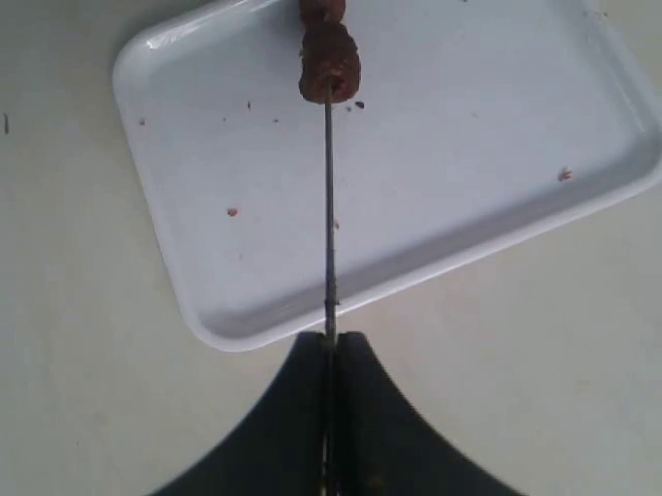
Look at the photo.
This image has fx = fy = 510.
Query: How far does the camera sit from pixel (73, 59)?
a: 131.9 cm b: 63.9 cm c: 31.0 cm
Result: c
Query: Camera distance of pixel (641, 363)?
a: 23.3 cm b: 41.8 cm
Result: a
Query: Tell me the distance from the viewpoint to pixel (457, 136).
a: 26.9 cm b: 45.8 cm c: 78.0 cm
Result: a
